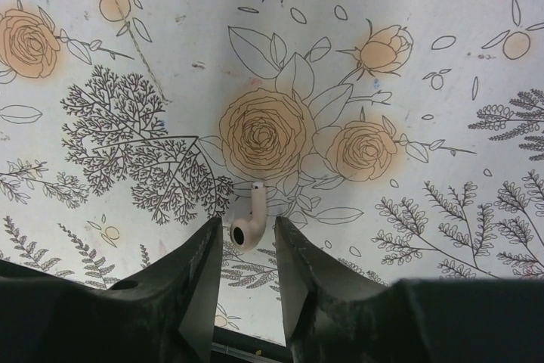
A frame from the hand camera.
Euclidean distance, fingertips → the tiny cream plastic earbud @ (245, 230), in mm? approx. 3 millimeters
